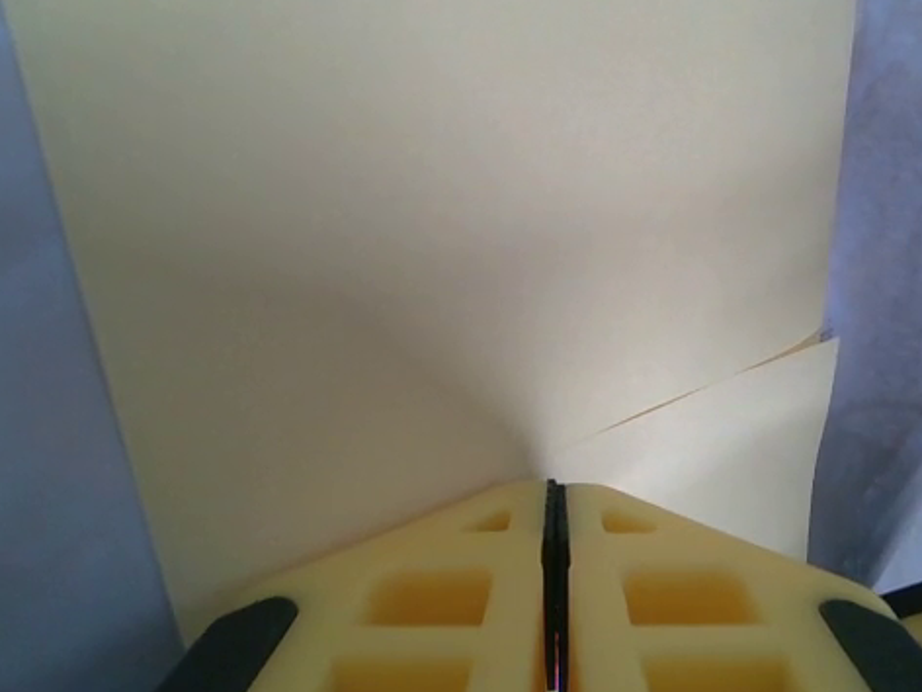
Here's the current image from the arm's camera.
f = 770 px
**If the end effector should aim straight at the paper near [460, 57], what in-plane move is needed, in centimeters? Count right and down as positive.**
[-1.0, -5.5]

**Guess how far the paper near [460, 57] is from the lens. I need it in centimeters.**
7.5

